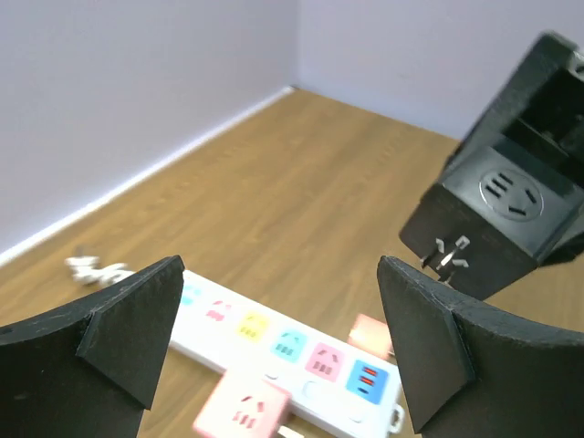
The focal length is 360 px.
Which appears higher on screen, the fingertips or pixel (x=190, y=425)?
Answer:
In the frame, the fingertips appear higher than pixel (x=190, y=425).
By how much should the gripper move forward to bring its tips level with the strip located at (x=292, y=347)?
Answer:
Roughly 4.8 centimeters ahead of the tips.
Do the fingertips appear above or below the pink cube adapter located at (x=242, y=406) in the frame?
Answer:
The fingertips appear above the pink cube adapter located at (x=242, y=406) in the frame.
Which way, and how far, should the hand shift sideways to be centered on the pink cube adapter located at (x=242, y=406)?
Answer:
Roughly 3.7 centimeters to the left.
